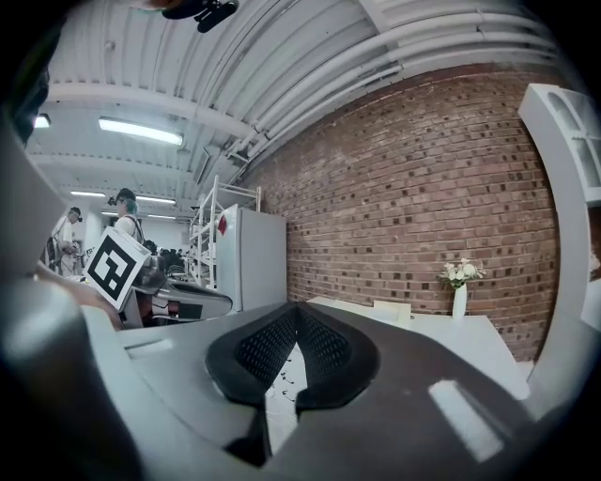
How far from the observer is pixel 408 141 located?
73.7 cm

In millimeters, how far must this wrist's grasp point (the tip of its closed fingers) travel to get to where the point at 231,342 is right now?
61

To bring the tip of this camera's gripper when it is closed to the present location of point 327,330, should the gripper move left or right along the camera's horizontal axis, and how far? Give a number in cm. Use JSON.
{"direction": "right", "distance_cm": 2.1}

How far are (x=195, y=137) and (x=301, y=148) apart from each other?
1.792 m

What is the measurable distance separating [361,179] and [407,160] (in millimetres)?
358

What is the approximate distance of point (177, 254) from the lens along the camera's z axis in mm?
4607

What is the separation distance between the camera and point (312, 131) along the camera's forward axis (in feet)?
4.431

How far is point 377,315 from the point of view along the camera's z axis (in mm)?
751

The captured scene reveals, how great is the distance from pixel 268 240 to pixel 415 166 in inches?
49.89

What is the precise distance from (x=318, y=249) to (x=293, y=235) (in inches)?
13.55

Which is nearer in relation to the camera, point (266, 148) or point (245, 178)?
point (266, 148)

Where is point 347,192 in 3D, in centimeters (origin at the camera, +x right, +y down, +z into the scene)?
(37.0, -34.9, 106.4)

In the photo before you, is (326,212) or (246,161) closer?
(326,212)

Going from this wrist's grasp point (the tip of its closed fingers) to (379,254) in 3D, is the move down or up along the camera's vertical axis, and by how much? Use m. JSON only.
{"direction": "down", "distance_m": 0.067}

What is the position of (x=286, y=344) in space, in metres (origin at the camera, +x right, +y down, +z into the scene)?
(-0.010, 0.075, 0.084)

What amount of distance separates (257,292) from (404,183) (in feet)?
4.484

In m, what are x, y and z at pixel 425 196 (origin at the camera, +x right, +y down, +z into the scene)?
(0.767, -0.243, 0.691)

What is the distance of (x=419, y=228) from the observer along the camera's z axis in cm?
71.9

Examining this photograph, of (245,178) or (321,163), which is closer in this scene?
(321,163)

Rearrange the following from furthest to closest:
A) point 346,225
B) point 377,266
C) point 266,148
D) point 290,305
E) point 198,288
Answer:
point 266,148
point 346,225
point 377,266
point 198,288
point 290,305

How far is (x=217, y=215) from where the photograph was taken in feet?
4.609

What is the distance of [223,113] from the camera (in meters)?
1.344

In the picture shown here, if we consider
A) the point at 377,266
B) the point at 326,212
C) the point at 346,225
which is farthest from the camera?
the point at 326,212

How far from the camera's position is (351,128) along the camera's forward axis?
103.9cm

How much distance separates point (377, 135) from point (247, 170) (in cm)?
216.7

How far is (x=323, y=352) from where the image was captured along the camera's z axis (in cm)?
6.8

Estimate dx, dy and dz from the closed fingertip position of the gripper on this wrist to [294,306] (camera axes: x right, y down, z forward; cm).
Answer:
(0.2, 0.0, -0.6)
